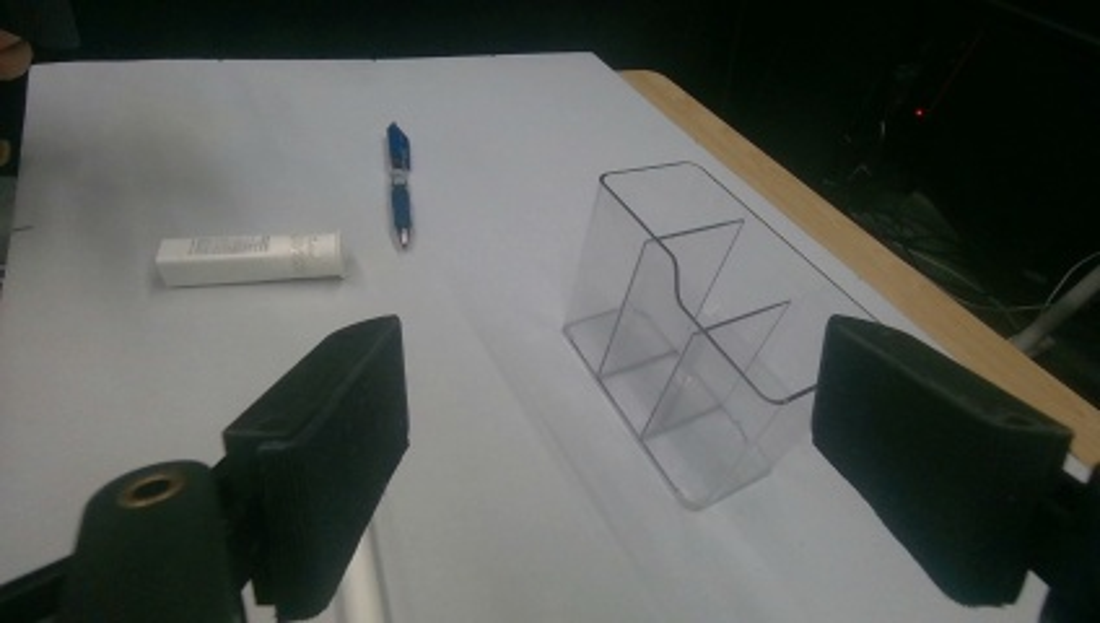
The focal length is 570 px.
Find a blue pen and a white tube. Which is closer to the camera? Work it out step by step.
Blue pen: pixel (400, 175), depth ≈ 39.2 cm
White tube: pixel (252, 258), depth ≈ 29.7 cm
Compare the depths: 29.7 < 39.2
Answer: white tube
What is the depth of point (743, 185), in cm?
48.7
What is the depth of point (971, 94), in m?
1.69
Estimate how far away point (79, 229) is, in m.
0.31
